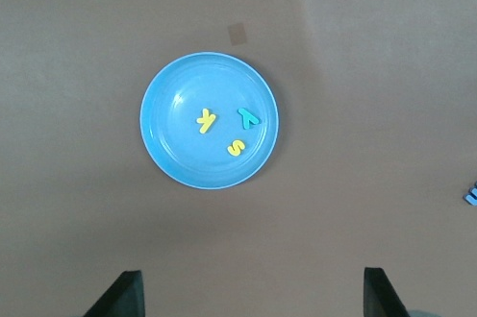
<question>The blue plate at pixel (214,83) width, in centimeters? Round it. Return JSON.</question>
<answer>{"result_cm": 20}</answer>
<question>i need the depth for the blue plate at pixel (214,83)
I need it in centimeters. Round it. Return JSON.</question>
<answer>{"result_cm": 54}</answer>
